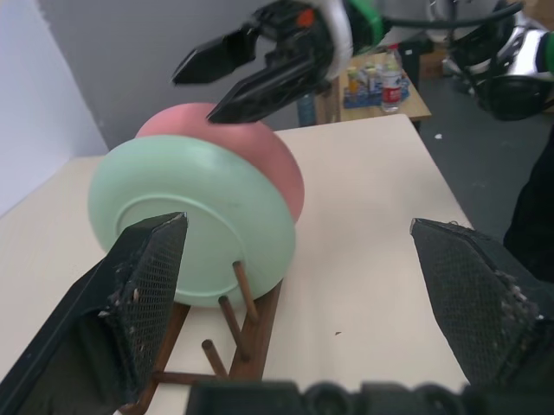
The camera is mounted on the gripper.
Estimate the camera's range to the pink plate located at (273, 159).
11.0 inches
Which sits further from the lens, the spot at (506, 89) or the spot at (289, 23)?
the spot at (506, 89)
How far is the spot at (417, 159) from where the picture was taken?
20.7 inches
